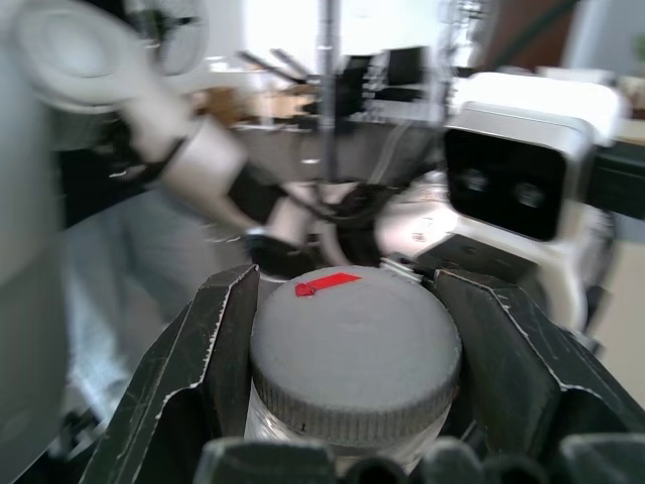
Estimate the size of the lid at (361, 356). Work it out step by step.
Actual span ≈ 4.2 cm
Edges: (251, 356), (460, 356)
Span in pixels = 460 − 251 = 209 px
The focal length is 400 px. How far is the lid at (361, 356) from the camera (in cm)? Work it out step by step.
Distance = focal length × actual span / span in pixels = 400 × 4.2 / 209 = 8.0 cm
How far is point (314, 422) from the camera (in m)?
0.071
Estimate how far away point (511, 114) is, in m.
0.116
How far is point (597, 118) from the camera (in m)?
0.108
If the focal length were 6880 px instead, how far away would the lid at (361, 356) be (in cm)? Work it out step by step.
Distance = focal length × actual span / span in pixels = 6880 × 4.2 / 209 = 138.3 cm
